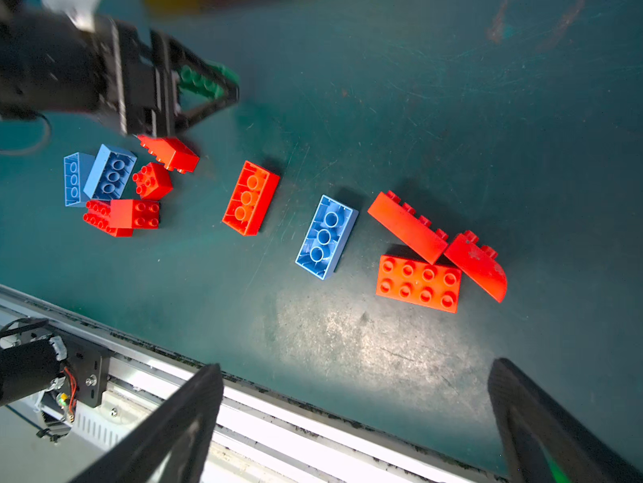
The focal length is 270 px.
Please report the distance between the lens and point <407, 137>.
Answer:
23.2 centimetres.
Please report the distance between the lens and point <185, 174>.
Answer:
33.3 centimetres.
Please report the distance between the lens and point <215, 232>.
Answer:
31.7 centimetres.
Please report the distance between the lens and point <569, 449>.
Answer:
5.9 centimetres.
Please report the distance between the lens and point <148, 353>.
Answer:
35.3 centimetres.
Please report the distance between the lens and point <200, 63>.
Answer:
22.2 centimetres.
